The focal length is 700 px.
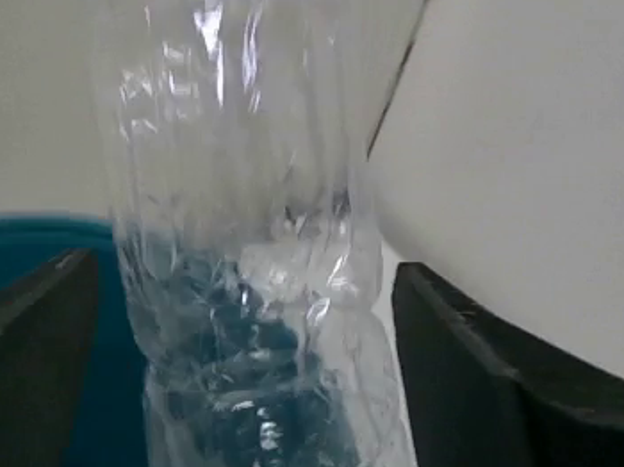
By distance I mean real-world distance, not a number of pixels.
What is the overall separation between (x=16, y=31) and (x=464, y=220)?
1.569 feet

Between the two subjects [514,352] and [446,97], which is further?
[446,97]

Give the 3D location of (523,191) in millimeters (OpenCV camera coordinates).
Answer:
(199, -40, 676)

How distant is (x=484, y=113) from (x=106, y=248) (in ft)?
1.50

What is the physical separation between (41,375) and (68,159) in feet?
1.49

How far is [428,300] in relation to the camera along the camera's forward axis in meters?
0.12

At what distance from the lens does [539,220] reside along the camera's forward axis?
671 mm

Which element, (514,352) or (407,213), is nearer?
(514,352)

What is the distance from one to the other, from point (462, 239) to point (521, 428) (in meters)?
0.69

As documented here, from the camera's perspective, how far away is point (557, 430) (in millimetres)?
66

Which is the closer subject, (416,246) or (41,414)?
(41,414)

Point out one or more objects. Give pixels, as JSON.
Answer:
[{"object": "slim clear bottle", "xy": [245, 300]}]

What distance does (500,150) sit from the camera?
2.236 feet

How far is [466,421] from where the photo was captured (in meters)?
0.09

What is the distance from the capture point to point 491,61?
0.66m

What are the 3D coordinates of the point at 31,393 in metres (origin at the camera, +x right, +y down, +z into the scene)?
(-0.045, 0.026, 0.111)

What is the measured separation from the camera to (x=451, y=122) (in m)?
0.72

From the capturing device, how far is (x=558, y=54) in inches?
23.90
